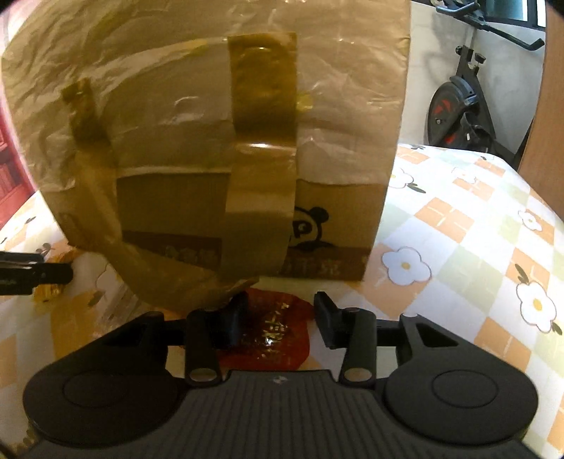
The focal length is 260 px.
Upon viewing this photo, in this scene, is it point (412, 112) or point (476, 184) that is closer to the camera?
point (476, 184)

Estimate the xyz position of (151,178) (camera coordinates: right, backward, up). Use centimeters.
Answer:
(-7.4, -13.9, 3.2)

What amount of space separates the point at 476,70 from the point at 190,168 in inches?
51.81

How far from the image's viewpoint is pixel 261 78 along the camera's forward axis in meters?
0.10

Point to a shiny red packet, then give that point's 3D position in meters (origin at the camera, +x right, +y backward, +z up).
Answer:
(275, 332), at (-0.002, -0.134, -0.052)

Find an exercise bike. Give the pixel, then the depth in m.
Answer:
(465,105), 0.846 m

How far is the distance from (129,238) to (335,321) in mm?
167

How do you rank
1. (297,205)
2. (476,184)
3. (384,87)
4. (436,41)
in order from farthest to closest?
(436,41), (476,184), (297,205), (384,87)

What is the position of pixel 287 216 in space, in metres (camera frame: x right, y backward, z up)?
(0.004, -0.109, 0.007)

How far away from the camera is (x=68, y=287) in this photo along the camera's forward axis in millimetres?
185

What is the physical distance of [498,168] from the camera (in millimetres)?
322

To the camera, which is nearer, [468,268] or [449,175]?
[468,268]

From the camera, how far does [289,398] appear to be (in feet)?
0.16

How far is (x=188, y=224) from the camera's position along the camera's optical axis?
16.2 centimetres

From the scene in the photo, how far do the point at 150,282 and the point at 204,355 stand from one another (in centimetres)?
7.8

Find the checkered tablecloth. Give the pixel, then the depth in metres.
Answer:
[458, 246], 0.201 metres

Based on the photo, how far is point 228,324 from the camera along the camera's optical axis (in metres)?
0.10

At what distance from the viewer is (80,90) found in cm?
10.2

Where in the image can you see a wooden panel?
(550, 105)

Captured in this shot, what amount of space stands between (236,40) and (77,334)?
220 mm

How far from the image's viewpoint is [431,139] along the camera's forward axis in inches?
49.10
